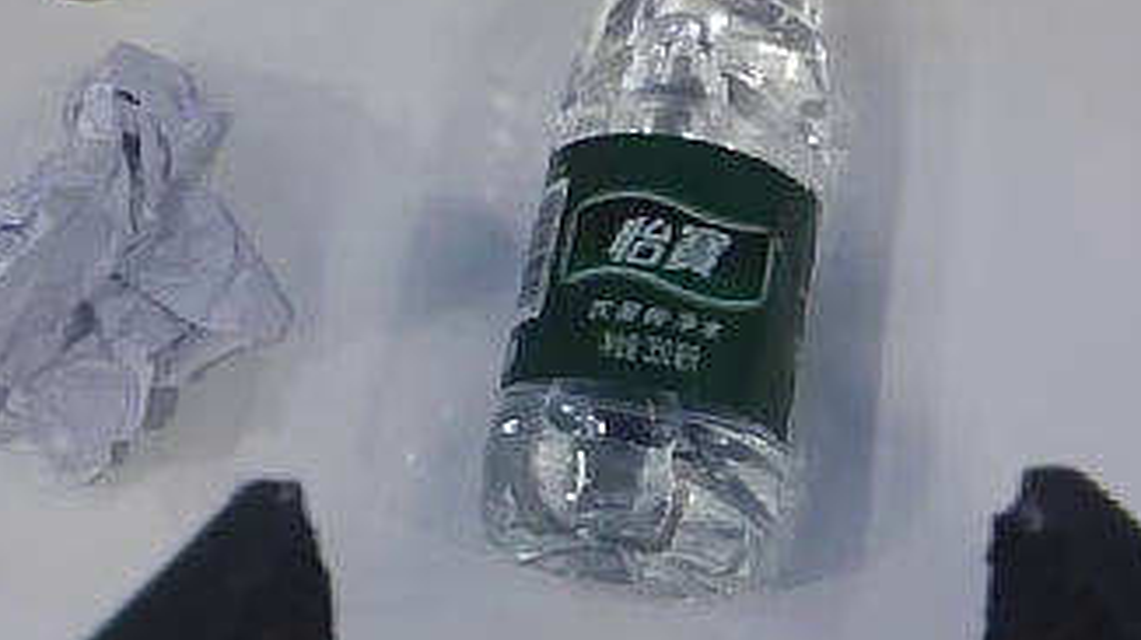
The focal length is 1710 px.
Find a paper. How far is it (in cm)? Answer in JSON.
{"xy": [99, 271], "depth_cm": 37.0}
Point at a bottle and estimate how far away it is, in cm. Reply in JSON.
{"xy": [673, 250], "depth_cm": 33.9}
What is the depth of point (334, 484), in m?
0.392
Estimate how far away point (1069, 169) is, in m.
0.395
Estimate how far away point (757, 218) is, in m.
0.348
